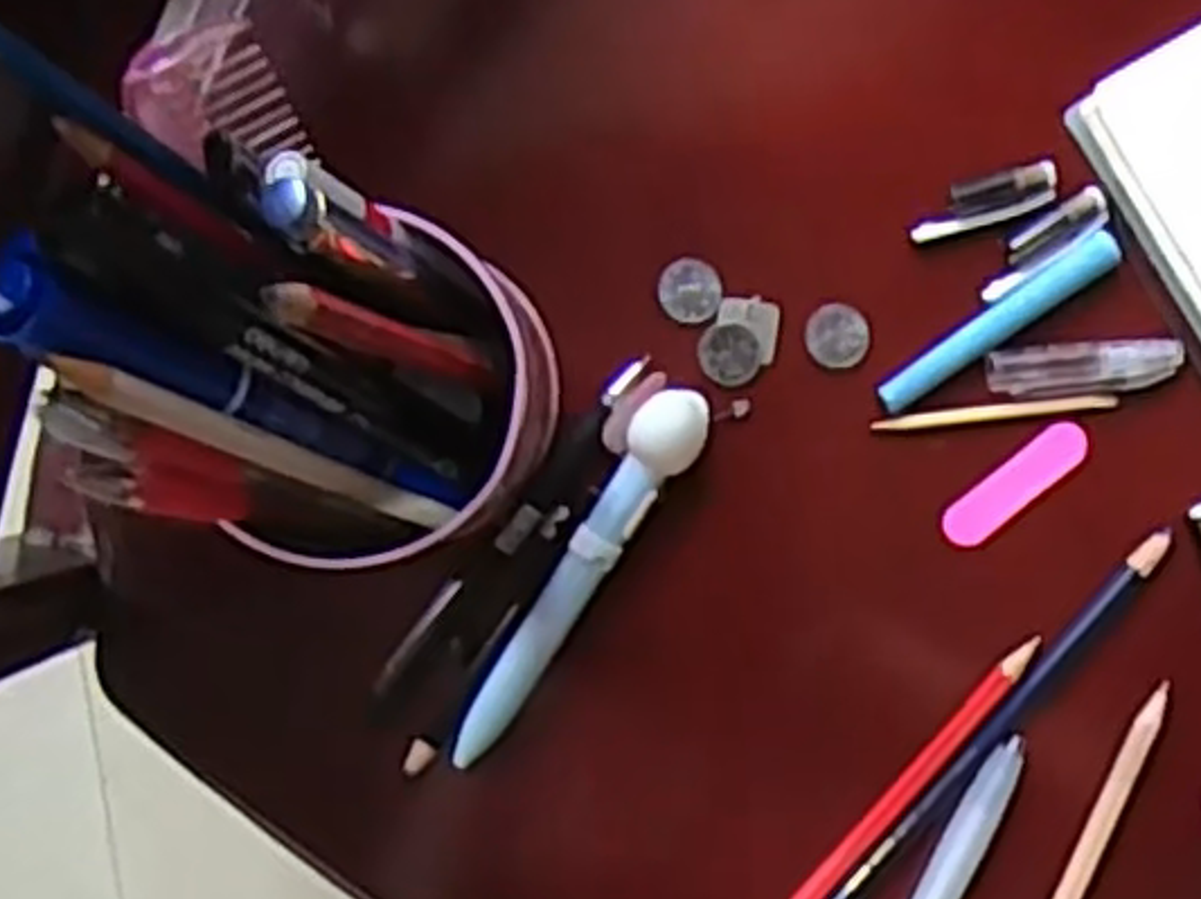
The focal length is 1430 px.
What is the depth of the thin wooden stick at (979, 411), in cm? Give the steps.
Endpoints: (869, 427), (1119, 399)
Real size ≈ 7.4 cm
Size in the image = √((1119 - 869)² + (427 - 399)²) = 252 px
Depth = focal length · real size / size in the image = 1430 · 7.4 / 252 = 42.0 cm
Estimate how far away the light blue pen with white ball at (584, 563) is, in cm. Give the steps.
Endpoints: (701, 394), (450, 754)
Real size ≈ 12.7 cm
Size in the image = √((701 - 450)² + (754 - 394)²) = 439 px
Depth = focal length · real size / size in the image = 1430 · 12.7 / 439 = 41.4 cm
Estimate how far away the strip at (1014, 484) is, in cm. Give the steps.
Endpoints: (946, 540), (1084, 429)
Real size ≈ 5.2 cm
Size in the image = √((1084 - 946)² + (540 - 429)²) = 177 px
Depth = focal length · real size / size in the image = 1430 · 5.2 / 177 = 42.0 cm
